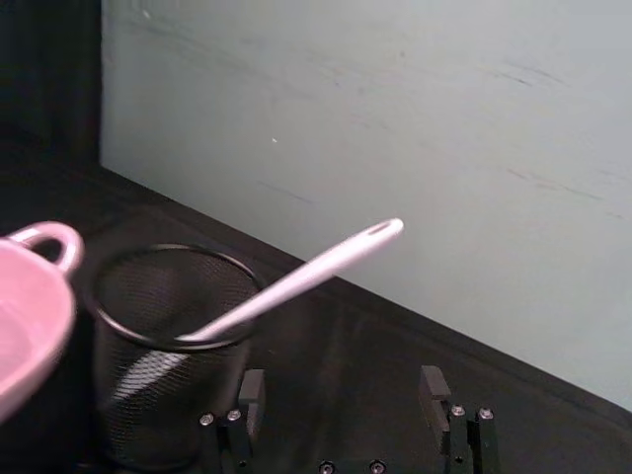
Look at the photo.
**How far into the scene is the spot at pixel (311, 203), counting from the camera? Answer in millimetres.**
777 millimetres

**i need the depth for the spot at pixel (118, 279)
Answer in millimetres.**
207 millimetres

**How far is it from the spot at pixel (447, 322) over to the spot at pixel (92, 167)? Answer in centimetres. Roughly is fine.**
67 centimetres

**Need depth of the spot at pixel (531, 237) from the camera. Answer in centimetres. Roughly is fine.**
66 centimetres

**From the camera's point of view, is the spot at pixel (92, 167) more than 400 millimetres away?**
yep

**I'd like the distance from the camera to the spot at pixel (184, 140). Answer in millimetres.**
828 millimetres

